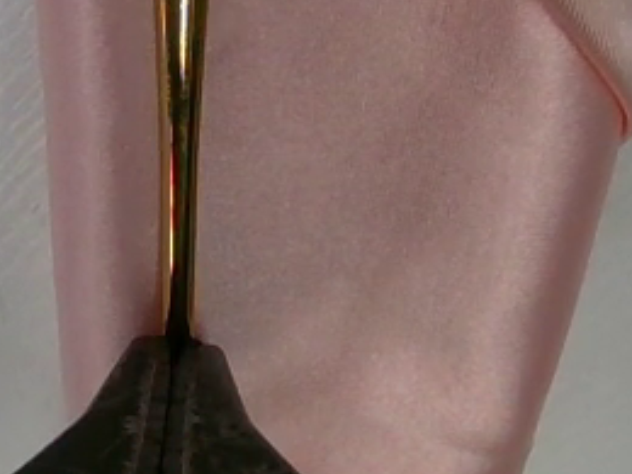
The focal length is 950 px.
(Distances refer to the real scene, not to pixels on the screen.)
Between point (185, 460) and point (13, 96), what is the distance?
81 mm

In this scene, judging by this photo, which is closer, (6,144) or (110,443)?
(110,443)

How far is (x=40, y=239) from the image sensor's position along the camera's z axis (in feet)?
0.542

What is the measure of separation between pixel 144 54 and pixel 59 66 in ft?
0.045

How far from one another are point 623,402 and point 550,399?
0.049ft

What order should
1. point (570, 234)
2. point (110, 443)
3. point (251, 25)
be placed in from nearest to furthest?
point (110, 443) < point (251, 25) < point (570, 234)

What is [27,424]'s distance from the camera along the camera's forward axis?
188mm

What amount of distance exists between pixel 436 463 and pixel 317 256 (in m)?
0.057

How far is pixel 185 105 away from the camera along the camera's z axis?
0.477ft

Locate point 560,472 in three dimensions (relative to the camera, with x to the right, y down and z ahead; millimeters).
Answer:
(51, 50, 208)

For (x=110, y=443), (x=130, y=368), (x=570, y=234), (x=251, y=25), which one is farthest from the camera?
(x=570, y=234)

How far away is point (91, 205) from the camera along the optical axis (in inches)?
6.20

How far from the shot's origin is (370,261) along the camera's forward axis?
0.566 ft

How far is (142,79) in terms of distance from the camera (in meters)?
0.146

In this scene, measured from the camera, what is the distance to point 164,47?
0.141m

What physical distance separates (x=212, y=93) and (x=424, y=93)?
0.034m

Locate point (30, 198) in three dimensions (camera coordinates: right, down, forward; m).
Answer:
(-0.049, -0.007, 0.160)

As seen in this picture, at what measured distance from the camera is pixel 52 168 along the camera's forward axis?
157 millimetres

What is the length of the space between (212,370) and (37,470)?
0.039 meters

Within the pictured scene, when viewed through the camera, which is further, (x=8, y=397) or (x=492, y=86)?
(x=8, y=397)

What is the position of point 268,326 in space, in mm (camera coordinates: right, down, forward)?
(-9, 17, 178)

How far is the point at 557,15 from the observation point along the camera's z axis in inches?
5.89
